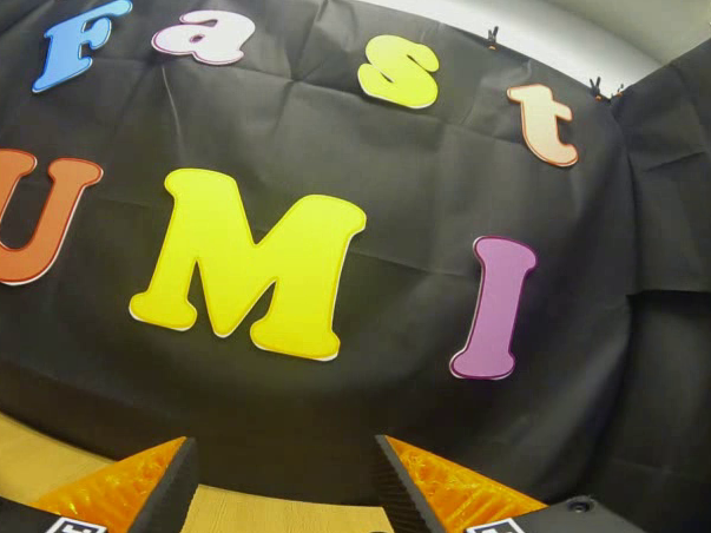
Q: Using depth, how far is the spot at pixel (x=347, y=78) from the spot at pixel (x=214, y=296)? No need to be exact. Answer in a sentence.
A: A straight line from the spot at pixel (x=347, y=78) to the spot at pixel (x=214, y=296) would be 25 in long.
Q: i need the depth for the spot at pixel (x=347, y=78)
No need to be exact. Answer in a sentence.
A: The camera sees the spot at pixel (x=347, y=78) at a depth of 31 in.
Q: Camera-to-spot at pixel (x=255, y=245) range? No need to be exact. Answer in a sentence.
A: The spot at pixel (x=255, y=245) sits 25 in from the camera.
Q: distance from camera to the spot at pixel (x=80, y=236)? No need to be exact. Answer in a sentence.
A: The spot at pixel (x=80, y=236) lies at roughly 22 in from the camera.
